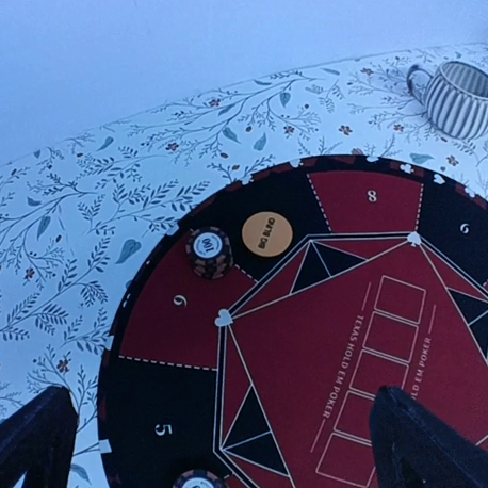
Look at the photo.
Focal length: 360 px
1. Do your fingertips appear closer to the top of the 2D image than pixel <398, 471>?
yes
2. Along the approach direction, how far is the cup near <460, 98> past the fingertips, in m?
0.310 m
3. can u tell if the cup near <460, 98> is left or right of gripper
right
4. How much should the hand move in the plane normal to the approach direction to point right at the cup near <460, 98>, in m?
right: 0.276 m / up: 0.076 m
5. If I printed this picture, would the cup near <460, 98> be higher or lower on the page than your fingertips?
higher
